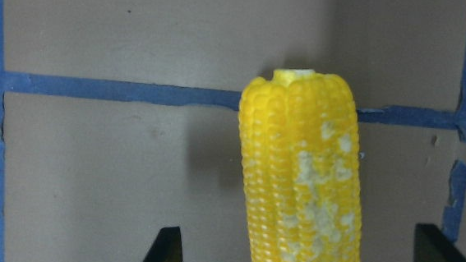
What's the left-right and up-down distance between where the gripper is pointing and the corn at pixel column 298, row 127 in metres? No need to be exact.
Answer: 0.00 meters right; 0.05 meters up
